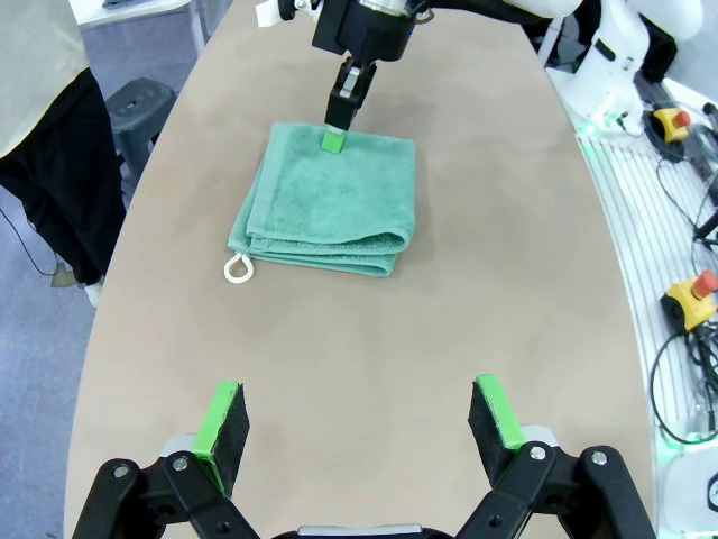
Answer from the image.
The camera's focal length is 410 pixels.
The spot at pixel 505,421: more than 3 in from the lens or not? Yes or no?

yes

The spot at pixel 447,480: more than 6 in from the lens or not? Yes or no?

yes

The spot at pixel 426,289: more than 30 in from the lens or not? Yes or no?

no

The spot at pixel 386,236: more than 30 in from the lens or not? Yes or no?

no

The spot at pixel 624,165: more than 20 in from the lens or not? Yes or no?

yes

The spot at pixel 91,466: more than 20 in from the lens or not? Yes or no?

no

